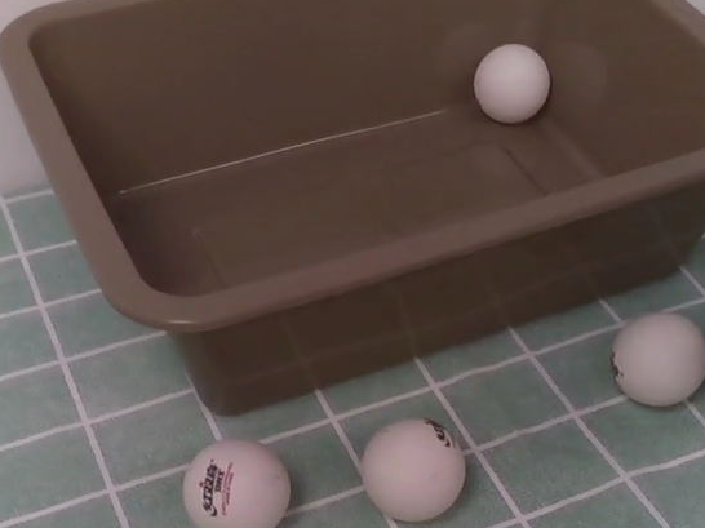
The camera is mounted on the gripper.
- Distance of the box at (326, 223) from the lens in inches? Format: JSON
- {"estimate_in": 23}
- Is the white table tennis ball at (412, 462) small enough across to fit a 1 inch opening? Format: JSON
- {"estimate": false}
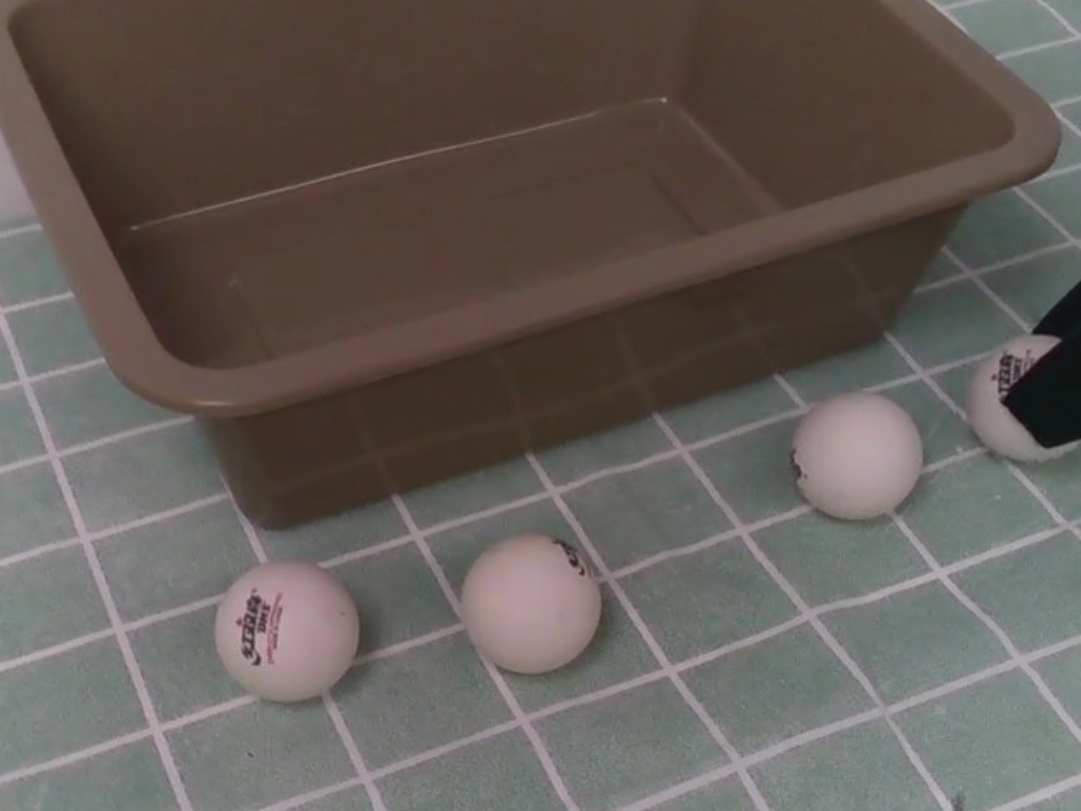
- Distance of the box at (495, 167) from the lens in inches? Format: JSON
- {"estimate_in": 24}
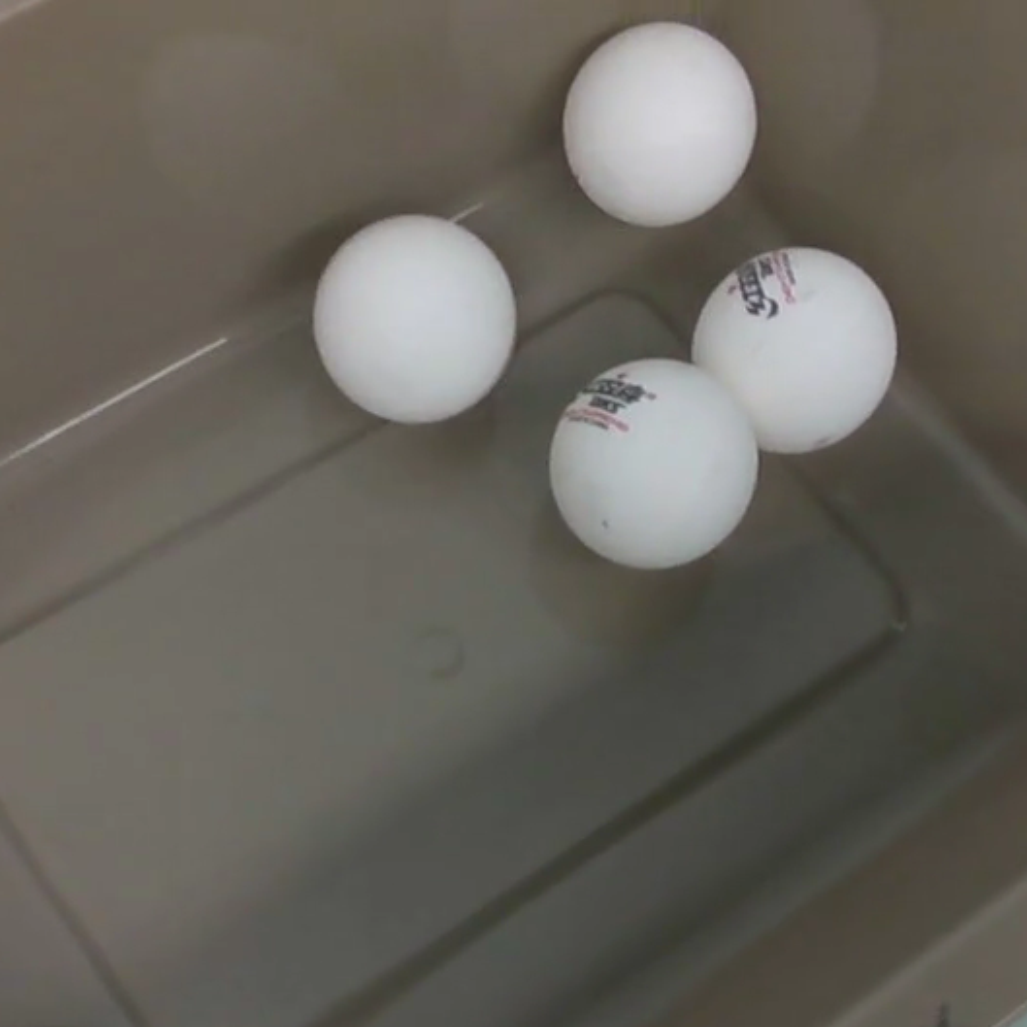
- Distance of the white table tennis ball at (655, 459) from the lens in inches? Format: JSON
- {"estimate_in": 13}
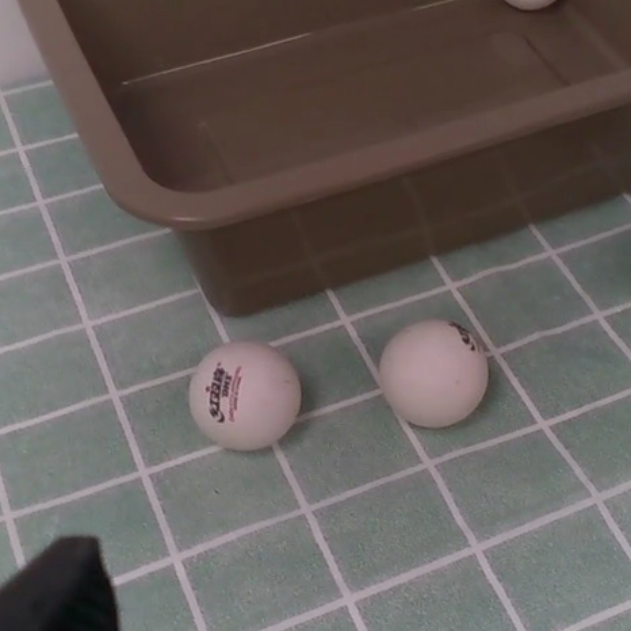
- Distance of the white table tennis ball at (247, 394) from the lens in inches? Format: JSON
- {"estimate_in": 17}
